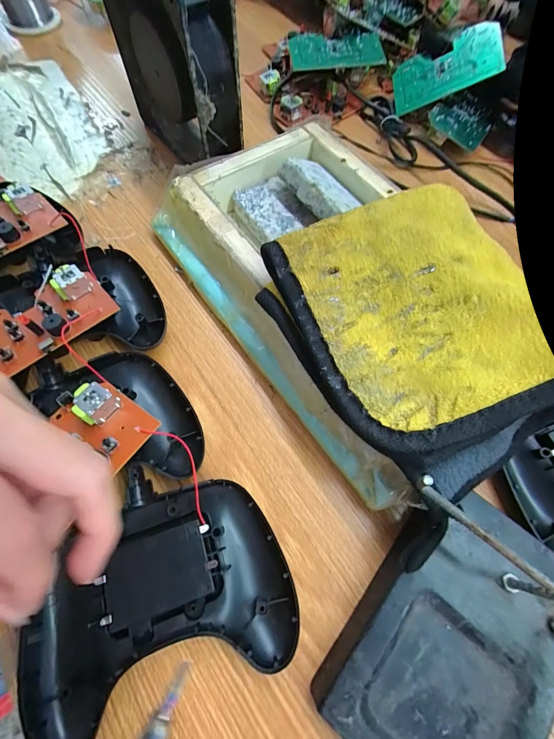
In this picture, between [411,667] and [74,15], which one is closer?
[411,667]

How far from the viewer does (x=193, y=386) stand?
21.6 cm

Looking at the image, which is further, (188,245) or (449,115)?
(449,115)

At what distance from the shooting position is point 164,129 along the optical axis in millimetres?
298

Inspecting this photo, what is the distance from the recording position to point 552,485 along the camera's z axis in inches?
7.62

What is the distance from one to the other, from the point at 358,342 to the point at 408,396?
3.7cm

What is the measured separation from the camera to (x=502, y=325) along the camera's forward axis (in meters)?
0.17

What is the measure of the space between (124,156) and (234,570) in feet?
1.15

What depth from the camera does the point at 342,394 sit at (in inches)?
6.14

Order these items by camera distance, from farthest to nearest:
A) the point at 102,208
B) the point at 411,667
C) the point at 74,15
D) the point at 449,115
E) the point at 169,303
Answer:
the point at 74,15 > the point at 449,115 > the point at 102,208 > the point at 169,303 > the point at 411,667

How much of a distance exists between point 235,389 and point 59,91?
1.194ft

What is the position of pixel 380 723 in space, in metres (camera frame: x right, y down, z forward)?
(0.046, 0.156, 0.142)

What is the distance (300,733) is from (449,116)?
0.47m

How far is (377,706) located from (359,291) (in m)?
0.20

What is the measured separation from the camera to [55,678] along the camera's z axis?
6.00 inches

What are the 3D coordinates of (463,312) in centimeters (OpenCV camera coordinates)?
(9.8, -3.0, 16.9)

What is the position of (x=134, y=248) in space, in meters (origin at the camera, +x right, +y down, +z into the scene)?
(-0.115, -0.097, 0.260)

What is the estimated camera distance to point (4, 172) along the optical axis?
285 mm

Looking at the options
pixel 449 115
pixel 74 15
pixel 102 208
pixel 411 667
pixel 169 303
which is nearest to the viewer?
pixel 411 667

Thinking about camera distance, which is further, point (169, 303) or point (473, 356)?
point (169, 303)

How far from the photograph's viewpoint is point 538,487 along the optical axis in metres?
0.20

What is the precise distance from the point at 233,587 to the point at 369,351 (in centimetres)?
14.1

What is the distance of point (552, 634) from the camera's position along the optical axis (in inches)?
6.06
